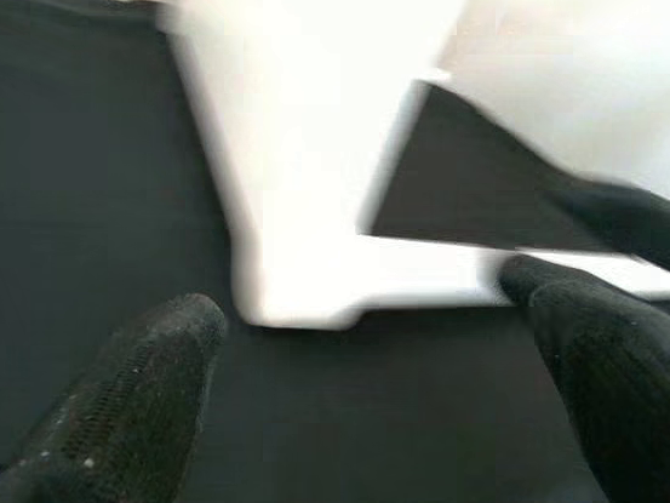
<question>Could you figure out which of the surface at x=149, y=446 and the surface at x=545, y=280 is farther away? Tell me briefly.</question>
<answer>The surface at x=545, y=280 is the more distant one.</answer>
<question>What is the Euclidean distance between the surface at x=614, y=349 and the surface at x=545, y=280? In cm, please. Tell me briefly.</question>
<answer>The distance is about 2.6 cm.</answer>
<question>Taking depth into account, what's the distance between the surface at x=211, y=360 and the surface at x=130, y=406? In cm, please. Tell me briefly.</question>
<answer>They're about 3.0 cm apart.</answer>
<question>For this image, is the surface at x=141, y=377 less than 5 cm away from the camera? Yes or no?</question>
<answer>no</answer>
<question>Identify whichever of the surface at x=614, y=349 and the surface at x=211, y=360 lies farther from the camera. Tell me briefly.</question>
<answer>The surface at x=211, y=360, it's more distant.</answer>
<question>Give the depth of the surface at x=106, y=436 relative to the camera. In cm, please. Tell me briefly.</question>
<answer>The camera is 6.2 cm from the surface at x=106, y=436.</answer>
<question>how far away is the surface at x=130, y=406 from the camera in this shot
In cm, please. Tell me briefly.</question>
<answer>I'd say 6.7 cm.</answer>
